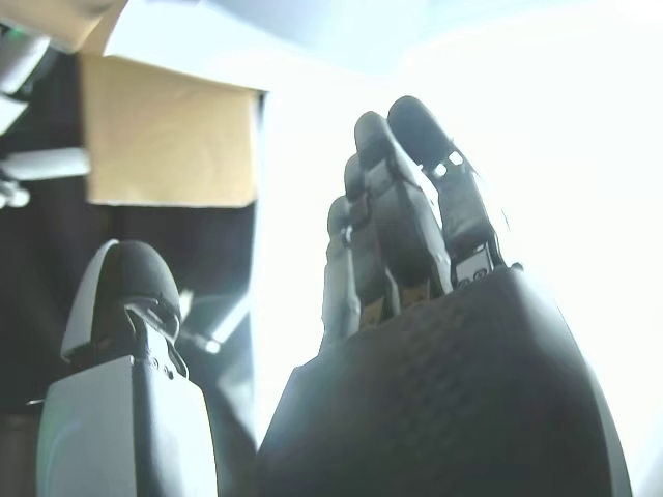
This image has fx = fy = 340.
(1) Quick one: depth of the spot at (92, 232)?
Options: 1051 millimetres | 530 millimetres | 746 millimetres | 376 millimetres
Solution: 746 millimetres
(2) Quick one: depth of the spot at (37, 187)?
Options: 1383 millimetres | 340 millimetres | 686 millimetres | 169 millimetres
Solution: 686 millimetres
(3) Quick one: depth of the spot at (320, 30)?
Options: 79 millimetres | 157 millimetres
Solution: 157 millimetres
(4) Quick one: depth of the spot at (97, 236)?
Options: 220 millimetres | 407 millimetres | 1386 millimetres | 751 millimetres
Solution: 751 millimetres
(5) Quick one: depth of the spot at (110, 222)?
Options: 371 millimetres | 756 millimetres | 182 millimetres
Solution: 756 millimetres
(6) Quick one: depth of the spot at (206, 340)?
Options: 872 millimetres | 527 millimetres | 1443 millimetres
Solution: 527 millimetres
